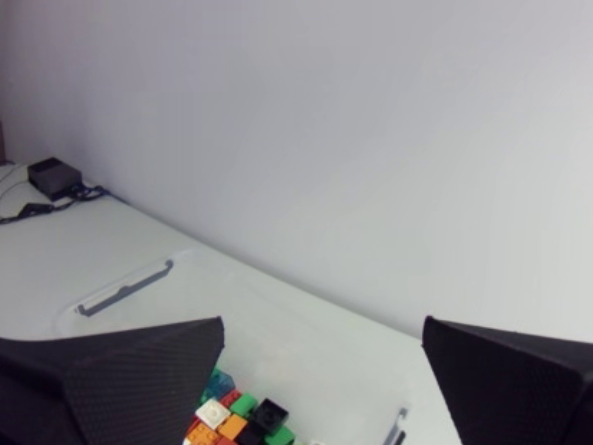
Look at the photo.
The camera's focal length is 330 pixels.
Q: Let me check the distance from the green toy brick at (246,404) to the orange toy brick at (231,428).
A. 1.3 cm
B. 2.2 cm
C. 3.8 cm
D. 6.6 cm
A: C
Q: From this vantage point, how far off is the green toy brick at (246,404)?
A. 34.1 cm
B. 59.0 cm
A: A
